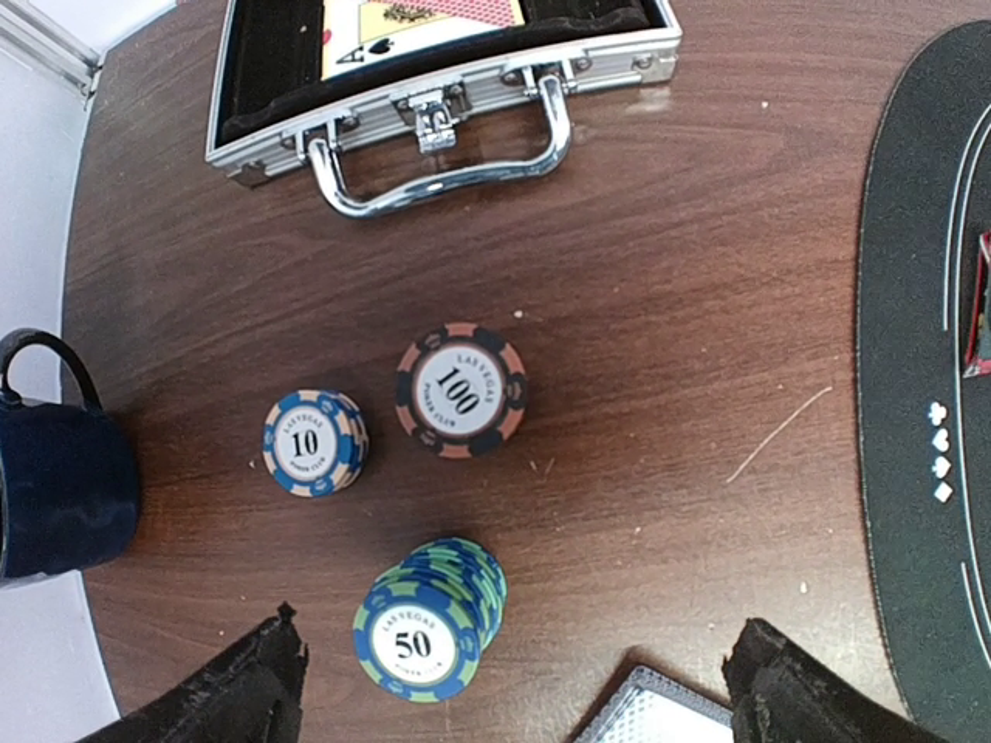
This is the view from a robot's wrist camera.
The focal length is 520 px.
Prompt: How should the jaws travel relative to themselves to get to the metal case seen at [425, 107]?
a) left 0.035 meters; down 0.111 meters; forward 0.144 meters
b) left 0.035 meters; up 0.111 meters; forward 0.144 meters
c) right 0.035 meters; down 0.111 meters; forward 0.144 meters
d) right 0.035 meters; up 0.111 meters; forward 0.144 meters
Response: b

Prompt: Distance, please: fingertips to the blue mug.
a) 0.205 meters
b) 0.288 meters
c) 0.145 meters
d) 0.405 meters
Response: a

